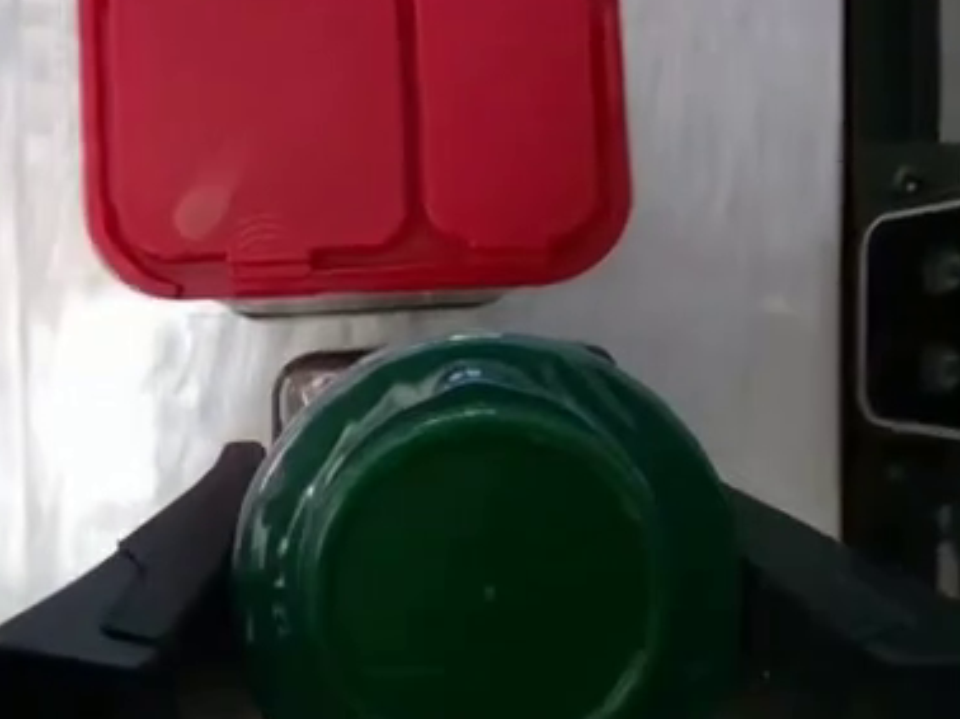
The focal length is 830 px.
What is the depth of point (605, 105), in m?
0.091
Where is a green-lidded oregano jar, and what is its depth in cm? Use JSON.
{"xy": [488, 565], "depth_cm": 6.7}
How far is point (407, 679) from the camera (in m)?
0.067
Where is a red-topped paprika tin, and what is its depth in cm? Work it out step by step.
Pixel: (356, 95)
Endpoints: (82, 114), (622, 89)
Size in pixels = √((622 - 82)² + (114 - 89)²) = 541 px
Physical size ≈ 5.9 cm
Distance from the camera = focal length × physical size / size in pixels = 830 × 5.9 / 541 = 9.1 cm
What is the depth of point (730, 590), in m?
0.070
